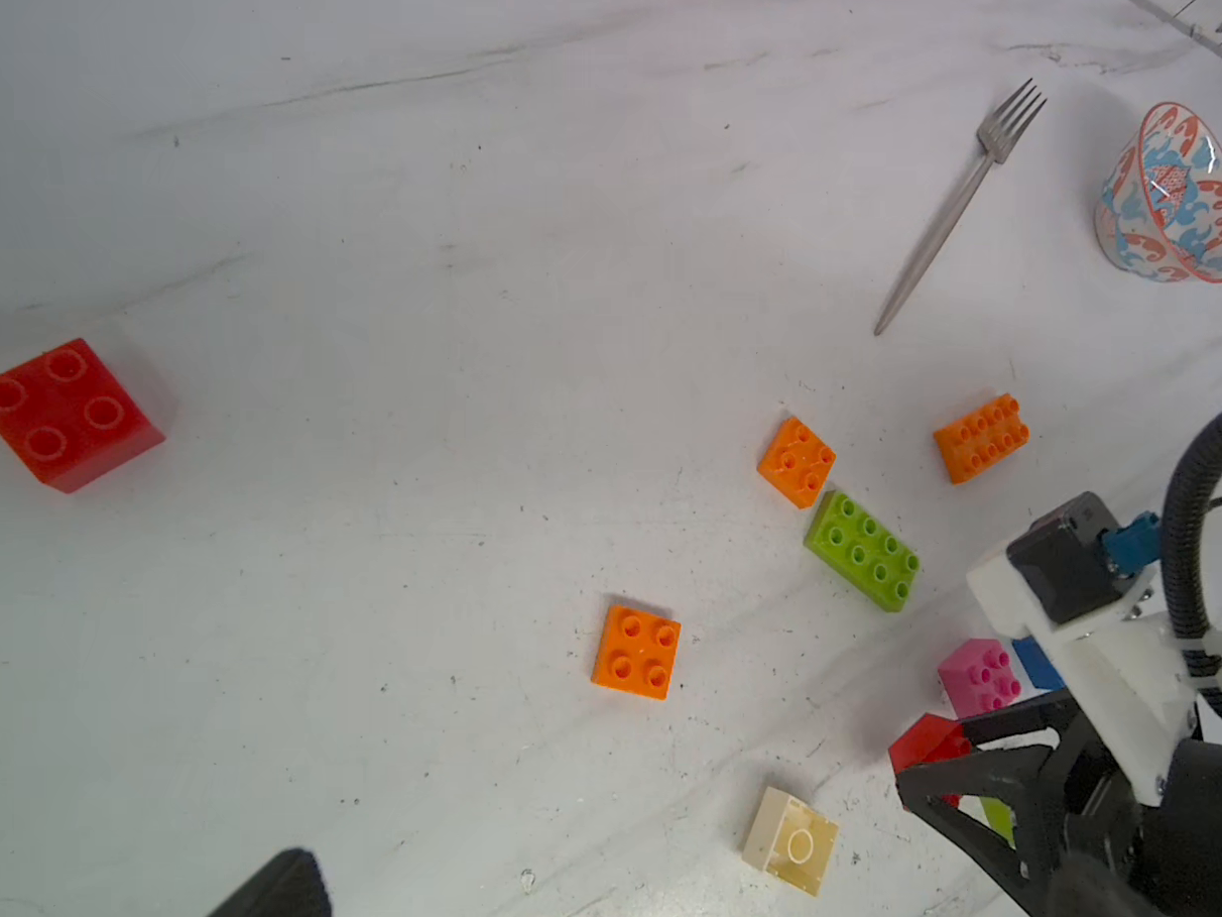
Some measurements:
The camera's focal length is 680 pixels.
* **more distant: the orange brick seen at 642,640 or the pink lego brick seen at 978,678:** The pink lego brick
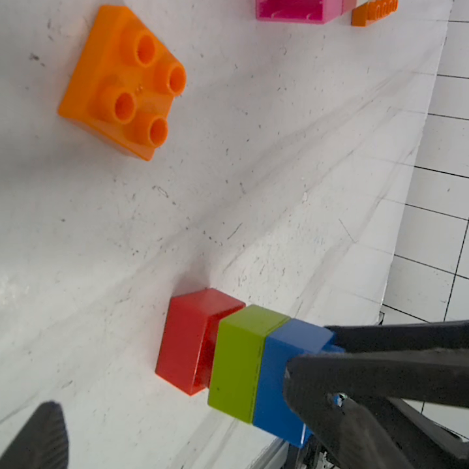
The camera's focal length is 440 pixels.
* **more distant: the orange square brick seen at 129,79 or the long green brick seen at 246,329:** The long green brick
